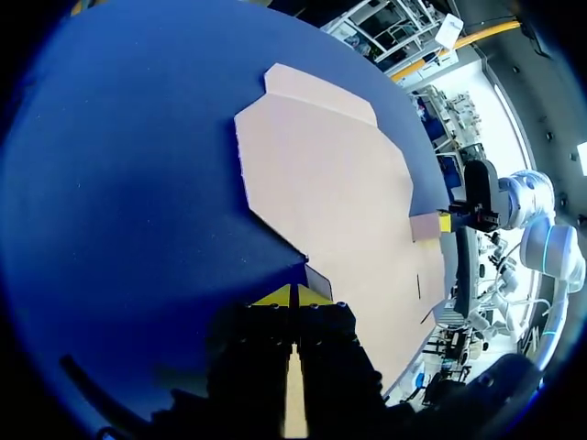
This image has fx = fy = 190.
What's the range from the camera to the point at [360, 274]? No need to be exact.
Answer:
Looks like 16 cm.
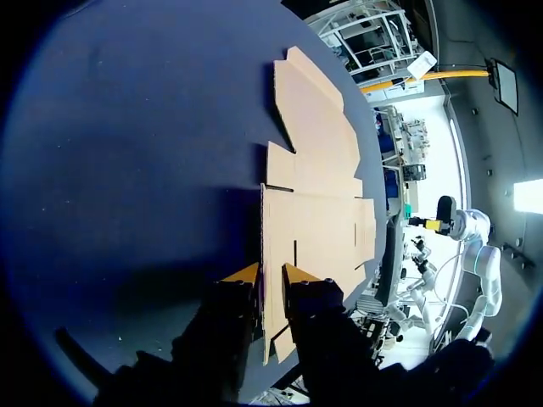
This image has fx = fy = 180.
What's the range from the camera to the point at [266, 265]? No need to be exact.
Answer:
Looks like 13 cm.
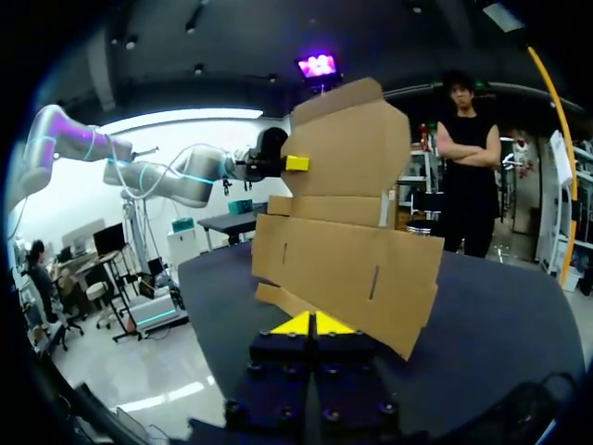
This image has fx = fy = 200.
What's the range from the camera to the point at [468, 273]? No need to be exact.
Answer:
Looks like 38 cm.
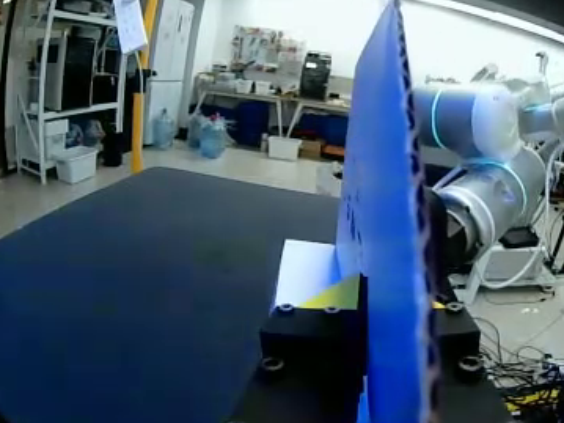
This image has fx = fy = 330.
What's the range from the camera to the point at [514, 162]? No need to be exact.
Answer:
Looks like 36 cm.
